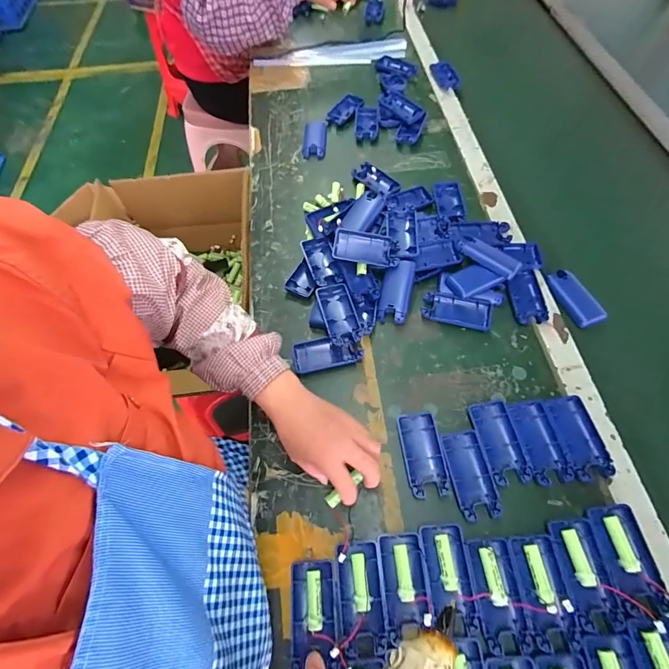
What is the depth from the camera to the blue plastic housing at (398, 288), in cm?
52.0
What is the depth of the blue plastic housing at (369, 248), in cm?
52.6
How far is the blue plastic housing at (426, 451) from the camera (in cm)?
43.0
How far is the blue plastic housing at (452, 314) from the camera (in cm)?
52.0
